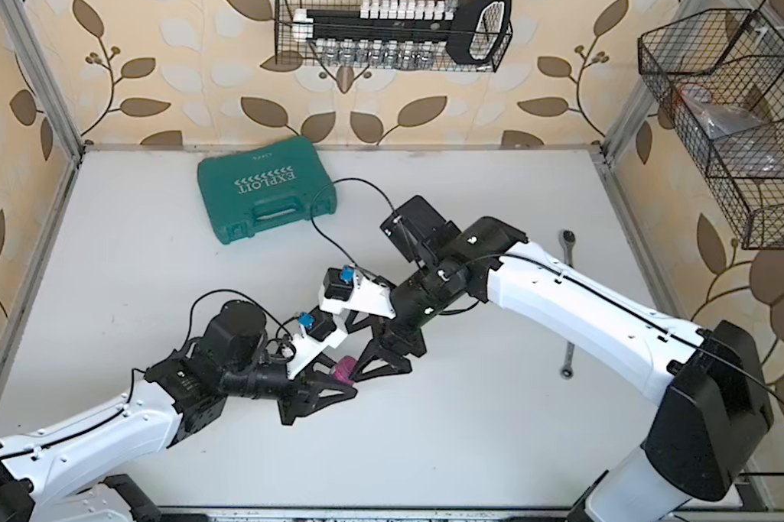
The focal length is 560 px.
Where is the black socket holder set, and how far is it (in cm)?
(382, 34), 88.2 cm
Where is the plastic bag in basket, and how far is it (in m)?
(743, 142), 0.711 m
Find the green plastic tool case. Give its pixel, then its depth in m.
(258, 189), 1.096 m
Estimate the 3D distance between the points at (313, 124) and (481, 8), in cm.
47.6
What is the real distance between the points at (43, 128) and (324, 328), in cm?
81.2
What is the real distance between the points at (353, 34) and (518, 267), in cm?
46.8
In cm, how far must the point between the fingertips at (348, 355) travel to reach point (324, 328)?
10.2
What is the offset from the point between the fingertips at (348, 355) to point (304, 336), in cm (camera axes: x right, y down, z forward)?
-5.8, -4.3, -7.5
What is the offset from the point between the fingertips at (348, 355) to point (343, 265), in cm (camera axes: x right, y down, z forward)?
-1.1, -12.9, -8.1
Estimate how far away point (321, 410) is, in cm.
72.9
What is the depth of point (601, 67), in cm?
108.7
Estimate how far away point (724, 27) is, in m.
0.941
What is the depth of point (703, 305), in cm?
98.0
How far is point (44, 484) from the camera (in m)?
0.449
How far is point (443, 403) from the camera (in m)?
0.870
